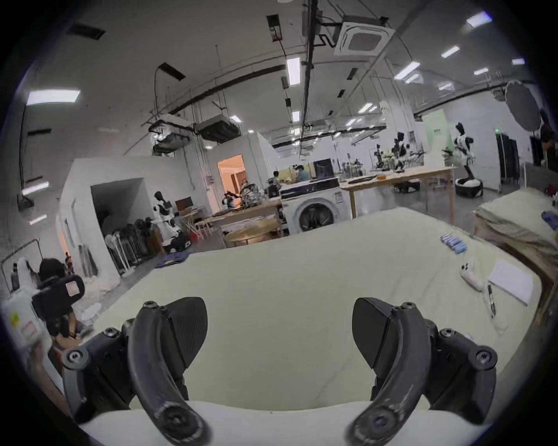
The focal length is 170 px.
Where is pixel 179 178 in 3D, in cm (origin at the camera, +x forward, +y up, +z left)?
(551.4, 171.7, 385.4)

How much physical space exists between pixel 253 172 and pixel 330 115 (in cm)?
548.1

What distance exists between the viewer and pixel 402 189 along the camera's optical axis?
11.031 feet

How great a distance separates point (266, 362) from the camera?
0.315 meters

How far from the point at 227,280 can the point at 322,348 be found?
1.828ft

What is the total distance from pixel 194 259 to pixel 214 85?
6.393 meters

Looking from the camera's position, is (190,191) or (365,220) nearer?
(365,220)

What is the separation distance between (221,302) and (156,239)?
4880 mm

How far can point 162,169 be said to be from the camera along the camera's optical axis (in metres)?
4.706

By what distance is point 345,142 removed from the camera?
24.636 ft

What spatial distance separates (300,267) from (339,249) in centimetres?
21.9

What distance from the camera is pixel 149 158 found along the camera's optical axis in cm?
413.5

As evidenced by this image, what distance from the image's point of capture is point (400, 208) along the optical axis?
1018 mm

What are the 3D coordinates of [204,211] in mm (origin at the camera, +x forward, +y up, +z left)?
(6130, 468, 2946)

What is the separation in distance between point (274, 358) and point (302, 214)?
4.591 ft

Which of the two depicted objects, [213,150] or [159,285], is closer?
[159,285]

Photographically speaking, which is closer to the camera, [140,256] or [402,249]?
[402,249]

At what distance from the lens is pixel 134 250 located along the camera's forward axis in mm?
3646

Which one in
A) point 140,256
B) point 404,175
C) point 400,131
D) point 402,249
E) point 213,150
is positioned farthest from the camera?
point 213,150

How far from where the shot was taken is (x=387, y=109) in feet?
14.887

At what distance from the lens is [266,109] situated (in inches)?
303.56

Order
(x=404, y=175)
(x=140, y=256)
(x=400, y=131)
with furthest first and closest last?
(x=400, y=131), (x=140, y=256), (x=404, y=175)

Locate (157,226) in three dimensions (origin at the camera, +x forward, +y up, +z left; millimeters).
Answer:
(4213, -121, 3766)
